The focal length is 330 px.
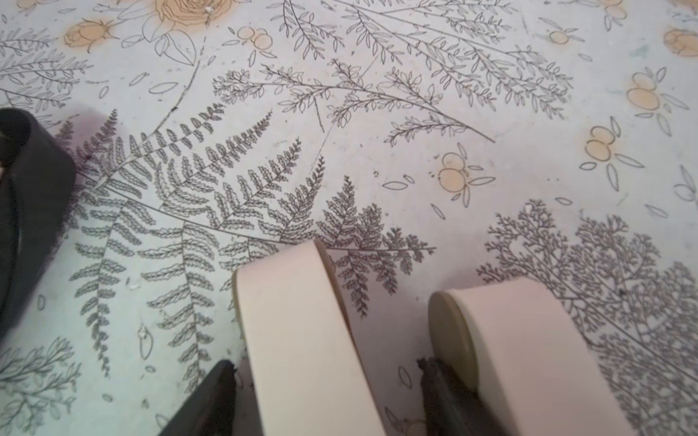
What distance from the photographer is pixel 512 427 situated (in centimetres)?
7.2

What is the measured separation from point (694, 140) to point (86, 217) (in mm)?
239

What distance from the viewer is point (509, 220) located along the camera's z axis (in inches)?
4.85

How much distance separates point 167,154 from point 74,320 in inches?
2.44

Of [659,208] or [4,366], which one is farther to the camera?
[659,208]

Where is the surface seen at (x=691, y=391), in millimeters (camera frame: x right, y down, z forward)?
(101, 48, 107)

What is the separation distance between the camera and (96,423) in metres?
0.10

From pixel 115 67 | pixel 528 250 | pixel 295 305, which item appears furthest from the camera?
pixel 115 67

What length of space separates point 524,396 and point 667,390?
6.8cm

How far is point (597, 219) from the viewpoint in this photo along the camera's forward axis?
0.410ft

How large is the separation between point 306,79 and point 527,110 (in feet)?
0.32

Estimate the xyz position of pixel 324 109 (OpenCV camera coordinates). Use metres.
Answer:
(-0.011, -0.044, 0.137)

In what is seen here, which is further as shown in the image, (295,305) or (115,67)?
(115,67)

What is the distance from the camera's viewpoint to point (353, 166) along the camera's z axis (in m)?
0.13

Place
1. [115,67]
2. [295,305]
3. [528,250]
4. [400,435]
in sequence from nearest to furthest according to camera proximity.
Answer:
[295,305] < [400,435] < [528,250] < [115,67]

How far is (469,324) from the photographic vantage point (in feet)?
0.28

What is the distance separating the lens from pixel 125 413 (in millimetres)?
96

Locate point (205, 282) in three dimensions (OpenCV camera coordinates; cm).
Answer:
(-4.9, 2.0, 11.0)

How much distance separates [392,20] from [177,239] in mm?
136

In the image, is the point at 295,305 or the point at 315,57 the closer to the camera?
the point at 295,305

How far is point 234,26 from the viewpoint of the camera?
0.15 meters

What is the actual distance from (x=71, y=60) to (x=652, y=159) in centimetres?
25.3

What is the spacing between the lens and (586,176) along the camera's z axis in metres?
0.13
